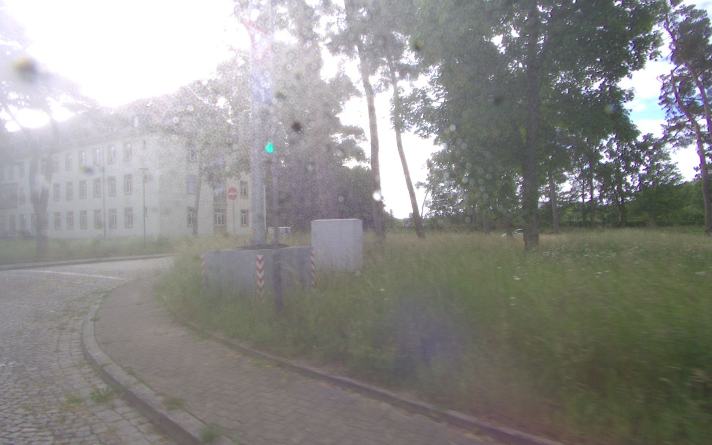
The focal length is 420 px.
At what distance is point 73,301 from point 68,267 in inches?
438

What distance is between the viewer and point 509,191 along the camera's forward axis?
18.5 meters

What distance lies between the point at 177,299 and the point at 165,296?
1846mm

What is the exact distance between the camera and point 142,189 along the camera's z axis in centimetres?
4436

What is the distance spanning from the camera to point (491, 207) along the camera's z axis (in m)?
19.4

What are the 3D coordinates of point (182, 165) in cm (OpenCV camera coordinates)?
(-1909, -600, 4548)

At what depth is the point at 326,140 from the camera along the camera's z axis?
1057 cm

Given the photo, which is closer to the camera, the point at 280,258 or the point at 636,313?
the point at 636,313

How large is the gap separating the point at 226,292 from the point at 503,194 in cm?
1452

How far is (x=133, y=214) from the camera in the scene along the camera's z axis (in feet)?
148

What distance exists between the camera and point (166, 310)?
303 inches

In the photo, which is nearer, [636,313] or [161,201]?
[636,313]

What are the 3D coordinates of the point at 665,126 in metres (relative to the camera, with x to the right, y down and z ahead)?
(32.79, -9.72, 45.37)

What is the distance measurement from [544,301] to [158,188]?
1786 inches

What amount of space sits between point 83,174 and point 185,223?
52.0 ft

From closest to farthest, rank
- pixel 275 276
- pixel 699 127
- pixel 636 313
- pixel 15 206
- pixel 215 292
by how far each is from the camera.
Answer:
1. pixel 636 313
2. pixel 275 276
3. pixel 215 292
4. pixel 699 127
5. pixel 15 206

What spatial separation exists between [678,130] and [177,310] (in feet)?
181

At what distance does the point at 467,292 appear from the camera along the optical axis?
16.1 ft

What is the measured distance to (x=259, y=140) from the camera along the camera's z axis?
24.3 feet

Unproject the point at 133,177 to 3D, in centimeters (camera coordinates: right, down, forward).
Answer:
(-2432, -471, 4510)

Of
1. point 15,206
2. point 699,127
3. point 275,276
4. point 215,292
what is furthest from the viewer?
point 15,206

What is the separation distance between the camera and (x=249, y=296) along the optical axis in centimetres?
641
